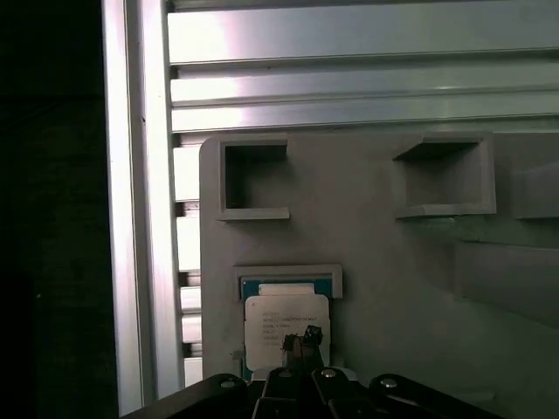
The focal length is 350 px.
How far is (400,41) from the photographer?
0.202 metres

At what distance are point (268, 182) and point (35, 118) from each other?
1.133m

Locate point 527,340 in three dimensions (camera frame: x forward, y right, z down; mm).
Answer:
(192, 140, 71)

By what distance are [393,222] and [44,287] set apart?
1.132 m

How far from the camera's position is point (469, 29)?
0.664 feet

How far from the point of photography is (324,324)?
0.576 feet

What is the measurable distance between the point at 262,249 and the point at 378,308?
7.2cm

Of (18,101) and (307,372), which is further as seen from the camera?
(18,101)

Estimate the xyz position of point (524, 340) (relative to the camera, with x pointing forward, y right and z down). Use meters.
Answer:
(0.192, 0.138, 0.071)

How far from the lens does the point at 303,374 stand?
0.123 meters

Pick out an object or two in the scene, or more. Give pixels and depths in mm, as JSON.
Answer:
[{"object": "cpu", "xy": [286, 324], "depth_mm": 174}]

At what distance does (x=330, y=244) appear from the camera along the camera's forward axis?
0.192 m

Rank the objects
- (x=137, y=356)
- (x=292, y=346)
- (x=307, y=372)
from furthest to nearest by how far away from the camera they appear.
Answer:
(x=137, y=356)
(x=292, y=346)
(x=307, y=372)

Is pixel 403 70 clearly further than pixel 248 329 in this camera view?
Yes

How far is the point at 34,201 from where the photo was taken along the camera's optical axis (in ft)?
3.341

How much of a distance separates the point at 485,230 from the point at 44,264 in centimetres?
115.7

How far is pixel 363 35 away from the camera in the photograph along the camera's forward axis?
0.660 feet

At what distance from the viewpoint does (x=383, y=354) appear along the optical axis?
0.625 feet
